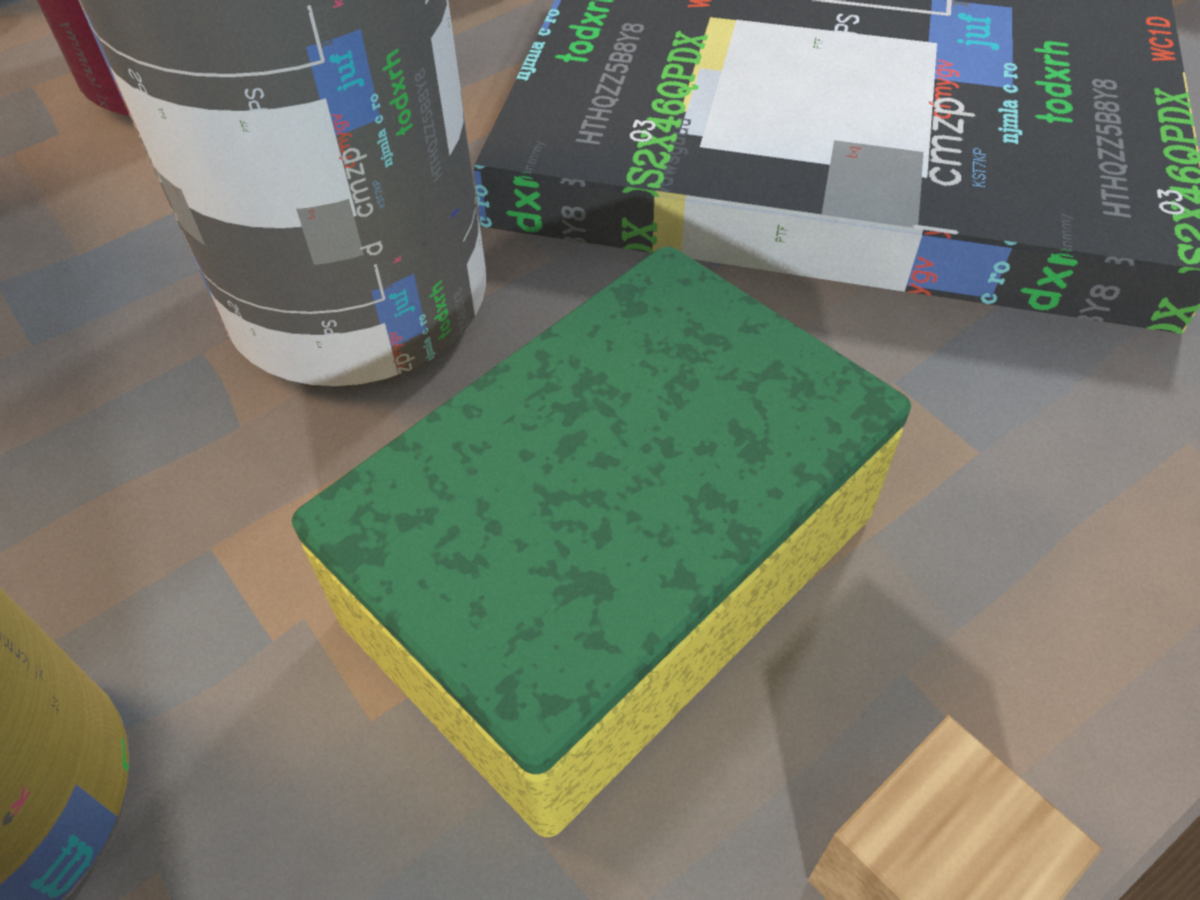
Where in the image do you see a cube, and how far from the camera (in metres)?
[954, 833], 0.149 metres

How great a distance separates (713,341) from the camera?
19.4cm

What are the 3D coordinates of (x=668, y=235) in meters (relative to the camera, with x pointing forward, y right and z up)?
(0.259, 0.017, 0.055)

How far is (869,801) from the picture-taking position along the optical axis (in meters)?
0.15

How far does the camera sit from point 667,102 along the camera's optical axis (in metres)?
0.27

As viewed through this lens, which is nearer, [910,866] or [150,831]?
[910,866]

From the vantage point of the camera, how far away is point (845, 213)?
0.800 feet

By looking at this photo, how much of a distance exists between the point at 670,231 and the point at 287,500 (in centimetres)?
11.5

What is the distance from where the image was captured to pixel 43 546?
0.701ft

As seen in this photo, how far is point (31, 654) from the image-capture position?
0.15 metres

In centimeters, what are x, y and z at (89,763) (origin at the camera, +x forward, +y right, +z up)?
(16.5, -8.3, -5.1)

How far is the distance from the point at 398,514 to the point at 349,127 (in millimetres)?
70

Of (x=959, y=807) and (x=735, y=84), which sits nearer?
(x=959, y=807)

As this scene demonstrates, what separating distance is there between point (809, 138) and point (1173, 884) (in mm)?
828

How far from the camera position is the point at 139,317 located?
253mm

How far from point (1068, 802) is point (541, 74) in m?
0.22

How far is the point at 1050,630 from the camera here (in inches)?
7.84

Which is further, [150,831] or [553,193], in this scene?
[553,193]
